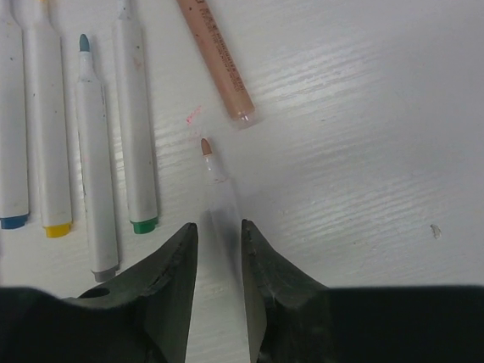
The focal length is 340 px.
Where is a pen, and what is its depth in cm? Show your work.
Position in the image: (96, 171)
Edge pixels: (81, 159), (108, 157)
Span in the image = sqrt((108 - 81)^2 + (159 - 157)^2) = 27 px
Physical span: about 1.2 cm
Distance = focal length * physical span / span in the image = 340 * 1.2 / 27 = 15.1 cm
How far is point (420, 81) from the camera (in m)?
0.145
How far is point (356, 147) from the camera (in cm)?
15.1
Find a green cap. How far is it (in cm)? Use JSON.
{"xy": [147, 226], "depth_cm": 15.5}
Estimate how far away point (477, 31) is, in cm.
14.1
